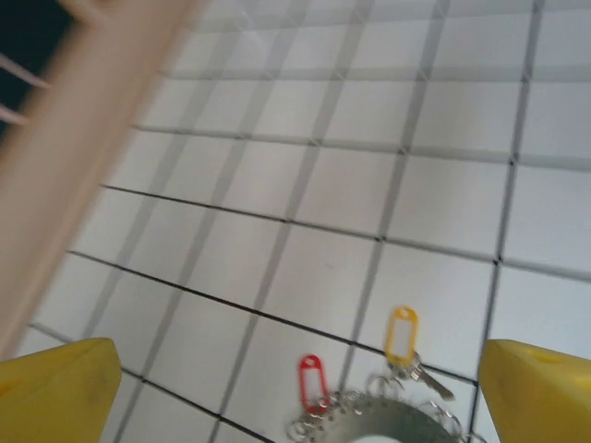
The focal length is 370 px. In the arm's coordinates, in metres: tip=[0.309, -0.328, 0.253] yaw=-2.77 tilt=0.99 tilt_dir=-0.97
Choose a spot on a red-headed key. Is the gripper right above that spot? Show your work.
Red-headed key: at (310, 371)
Spot straight below the gripper: (395, 398)
Gap right in the picture ≈ -0.070 m
Gap up in the picture ≈ 0.023 m
Picture right, in the arm's axes = (cos(yaw), sin(yaw)) = (cos(-2.77), sin(-2.77)) = (-0.932, -0.363)
Picture up, in the arm's axes = (-sin(yaw), cos(yaw)) = (0.363, -0.932)
Move = gap right × picture right + gap up × picture up = -0.070 × (-0.932, -0.363) + 0.023 × (0.363, -0.932) = (0.074, 0.004) m
Goal = tip + move = (0.309, -0.328) + (0.074, 0.004) = (0.383, -0.324) m
Length of the move = √(0.074² + 0.004²) = 0.074 m
Lined up (within 0.02 m)? 0.074 ≥ 0.02, so no
